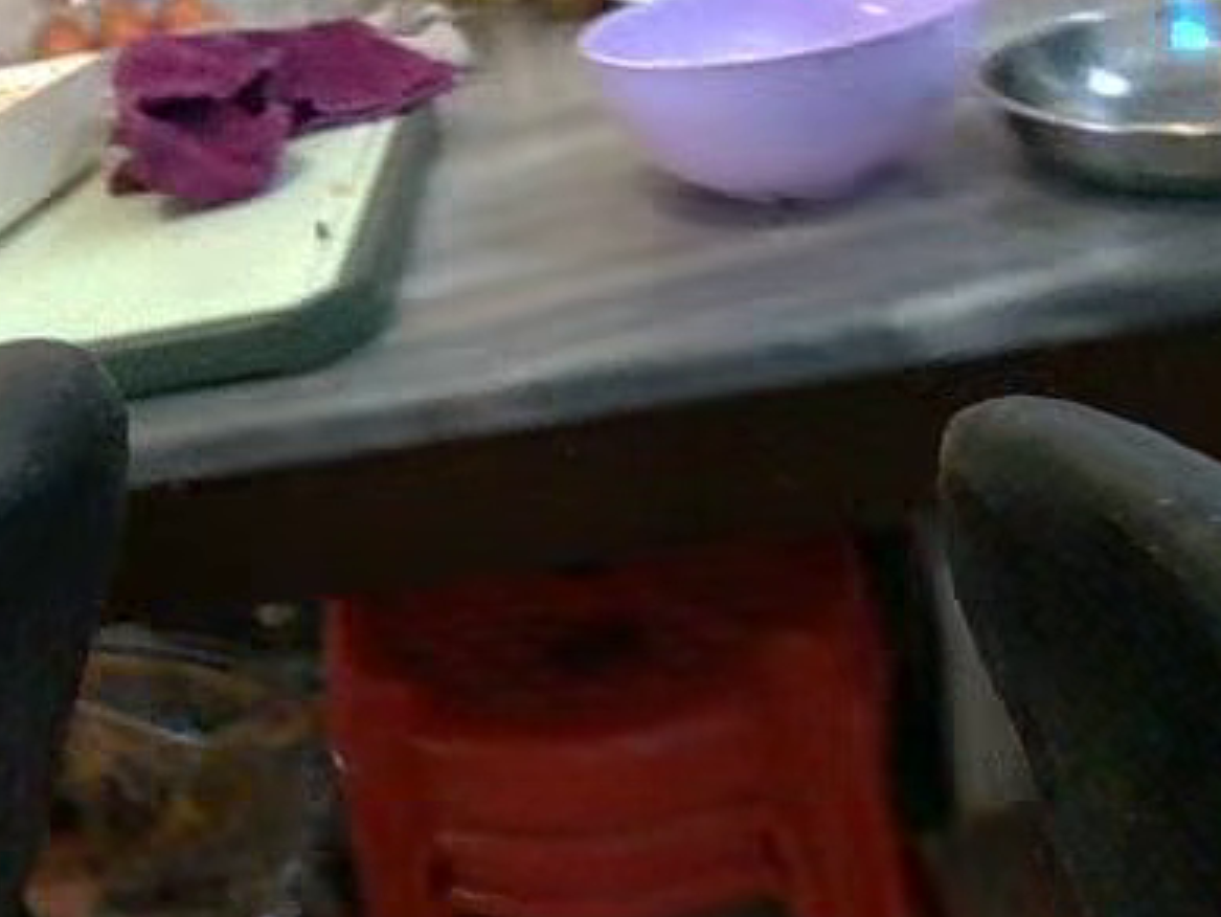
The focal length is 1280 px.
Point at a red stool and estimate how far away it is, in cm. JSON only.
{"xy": [645, 742], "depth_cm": 60.5}
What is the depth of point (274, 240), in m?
0.471
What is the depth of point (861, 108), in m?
0.410
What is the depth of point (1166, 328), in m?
0.355
